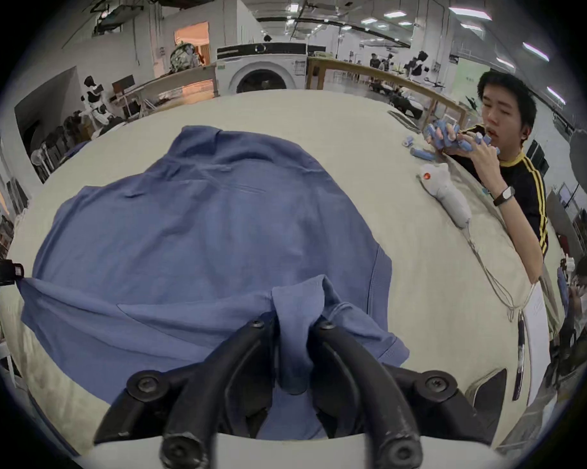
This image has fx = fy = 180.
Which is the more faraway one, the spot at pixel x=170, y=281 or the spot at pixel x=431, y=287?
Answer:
spot at pixel x=431, y=287
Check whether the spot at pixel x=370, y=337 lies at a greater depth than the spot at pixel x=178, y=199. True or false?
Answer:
false
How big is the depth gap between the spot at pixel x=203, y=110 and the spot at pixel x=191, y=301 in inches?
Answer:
13.8
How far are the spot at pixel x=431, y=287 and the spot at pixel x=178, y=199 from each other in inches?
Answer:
11.6
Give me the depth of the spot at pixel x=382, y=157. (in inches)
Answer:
11.9
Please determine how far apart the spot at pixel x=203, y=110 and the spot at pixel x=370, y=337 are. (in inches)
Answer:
28.2
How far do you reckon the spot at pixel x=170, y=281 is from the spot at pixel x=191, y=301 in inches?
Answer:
0.9
